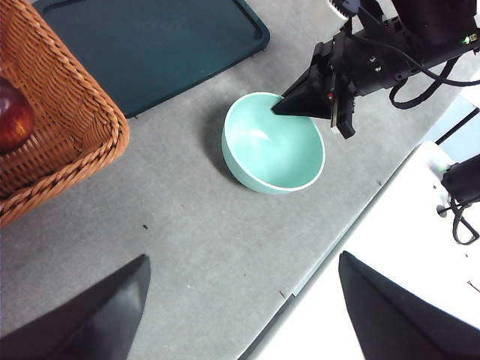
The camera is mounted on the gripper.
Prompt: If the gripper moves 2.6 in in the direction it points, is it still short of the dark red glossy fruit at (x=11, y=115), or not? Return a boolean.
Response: true

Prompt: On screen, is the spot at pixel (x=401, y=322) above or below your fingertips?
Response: below

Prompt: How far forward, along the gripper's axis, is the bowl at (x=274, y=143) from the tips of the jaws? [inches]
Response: approximately 12.2 in

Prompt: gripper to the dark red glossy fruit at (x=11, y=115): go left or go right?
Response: left

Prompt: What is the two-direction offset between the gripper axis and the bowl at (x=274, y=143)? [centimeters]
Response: right 3.4 cm and down 3.5 cm

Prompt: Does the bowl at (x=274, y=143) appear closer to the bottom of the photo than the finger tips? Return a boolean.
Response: false

